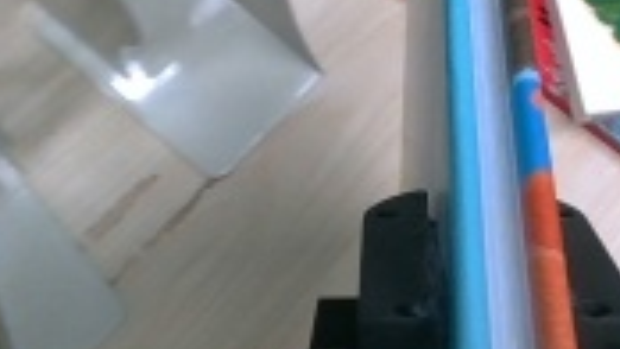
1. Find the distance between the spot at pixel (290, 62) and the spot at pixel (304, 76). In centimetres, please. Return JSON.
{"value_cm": 1.1}
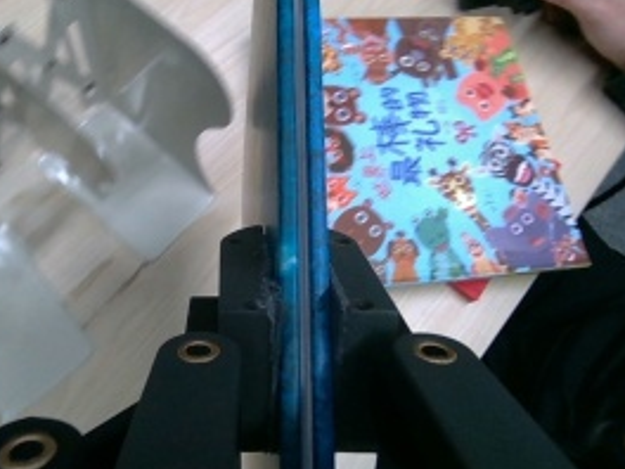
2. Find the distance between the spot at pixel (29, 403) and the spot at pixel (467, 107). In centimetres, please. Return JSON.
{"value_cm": 45.5}
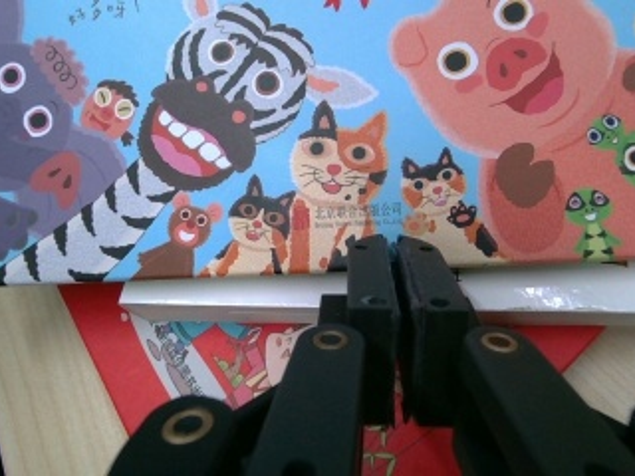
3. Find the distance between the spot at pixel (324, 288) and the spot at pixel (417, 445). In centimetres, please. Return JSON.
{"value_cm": 4.7}
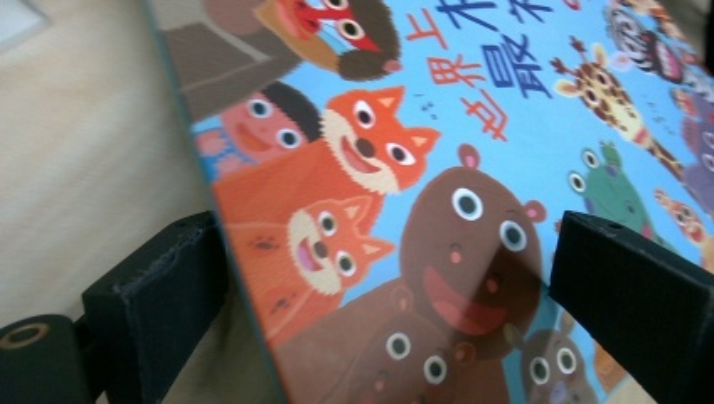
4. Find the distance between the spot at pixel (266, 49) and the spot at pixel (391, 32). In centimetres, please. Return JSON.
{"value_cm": 4.0}
